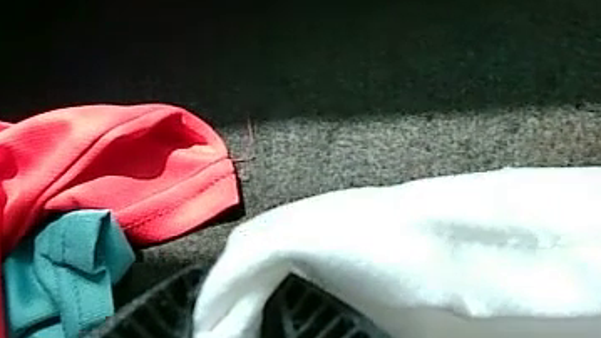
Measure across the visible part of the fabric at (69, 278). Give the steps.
True size ~ 4.8 cm
Edge pixels: (7, 319), (128, 241)
Apparent size = sqrt((128 - 7)**2 + (319 - 241)**2) = 144 px
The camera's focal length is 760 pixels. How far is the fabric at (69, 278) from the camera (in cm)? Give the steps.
Distance from the camera = focal length * true size / apparent size = 760 * 4.8 / 144 = 25.3 cm
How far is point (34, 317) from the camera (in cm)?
26.5
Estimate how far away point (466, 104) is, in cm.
27.6
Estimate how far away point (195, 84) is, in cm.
30.9
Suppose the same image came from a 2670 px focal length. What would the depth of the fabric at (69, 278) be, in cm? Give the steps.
Distance from the camera = focal length * true size / apparent size = 2670 * 4.8 / 144 = 89.0 cm
